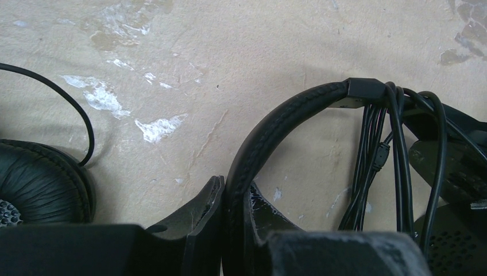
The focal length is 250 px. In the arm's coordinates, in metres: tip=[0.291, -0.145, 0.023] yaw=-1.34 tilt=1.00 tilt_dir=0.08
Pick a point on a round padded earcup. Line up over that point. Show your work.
Round padded earcup: at (43, 185)
Going straight down, the gripper lands at: (230, 181)
Gap right in the image ≈ -0.088 m
Gap up in the image ≈ -0.001 m
Image right, in the arm's axes = (cos(yaw), sin(yaw)) = (cos(-1.34), sin(-1.34)) = (0.229, -0.973)
Image up, in the arm's axes = (-sin(yaw), cos(yaw)) = (0.973, 0.229)
Move = gap right * image right + gap up * image up = -0.088 * (0.229, -0.973) + (-0.001) * (0.973, 0.229) = (-0.021, 0.085) m
New position = tip + move = (0.291, -0.145) + (-0.021, 0.085) = (0.270, -0.060) m
Length of the move = sqrt((-0.021)^2 + 0.085^2) = 0.088 m
Lined up before the move (within 0.02 m)? 0.088 >= 0.02, so no
